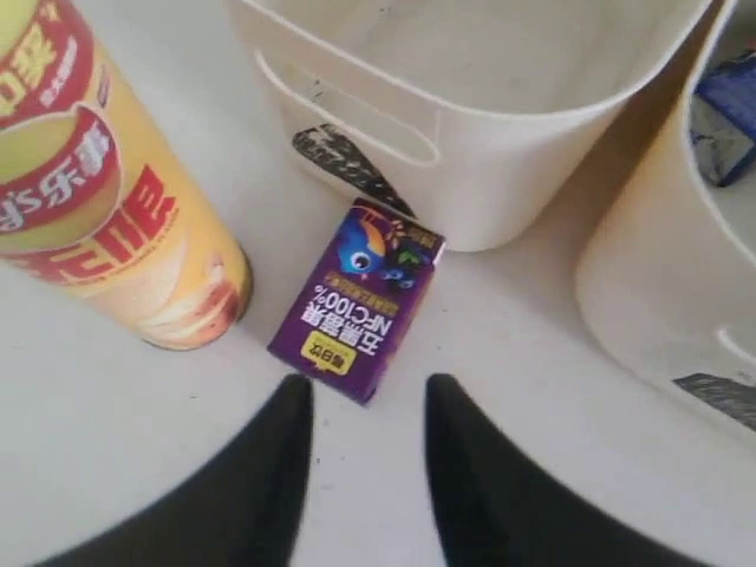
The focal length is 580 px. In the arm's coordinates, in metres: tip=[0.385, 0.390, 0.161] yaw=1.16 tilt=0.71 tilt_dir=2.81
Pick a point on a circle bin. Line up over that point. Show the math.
Circle bin: pixel (453, 111)
Spot straight below the gripper: (389, 445)
Gap right in the image ≈ 0.021 m
Gap up in the image ≈ 0.084 m
Image right, in the arm's axes = (cos(yaw), sin(yaw)) = (cos(1.16), sin(1.16)) = (0.399, 0.917)
Image up, in the arm's axes = (-sin(yaw), cos(yaw)) = (-0.917, 0.399)
Move = gap right × image right + gap up × image up = 0.021 × (0.399, 0.917) + 0.084 × (-0.917, 0.399) = (-0.069, 0.053) m
New position = tip + move = (0.385, 0.390) + (-0.069, 0.053) = (0.316, 0.443) m
Distance to move = √((-0.069)² + 0.053²) = 0.087 m
Lined up to begin with (within 0.02 m)? 0.087 ≥ 0.02, so no
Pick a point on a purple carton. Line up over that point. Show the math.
Purple carton: pixel (343, 331)
Spot straight below the gripper: (389, 445)
Gap right in the image ≈ -0.020 m
Gap up in the image ≈ 0.047 m
Image right, in the arm's axes = (cos(yaw), sin(yaw)) = (cos(1.16), sin(1.16)) = (0.399, 0.917)
Image up, in the arm's axes = (-sin(yaw), cos(yaw)) = (-0.917, 0.399)
Move = gap right × image right + gap up × image up = -0.020 × (0.399, 0.917) + 0.047 × (-0.917, 0.399) = (-0.051, 0.000) m
New position = tip + move = (0.385, 0.390) + (-0.051, 0.000) = (0.334, 0.390) m
Distance to move = √((-0.051)² + 0.000²) = 0.051 m
Lined up to begin with (within 0.02 m)? 0.051 ≥ 0.02, so no
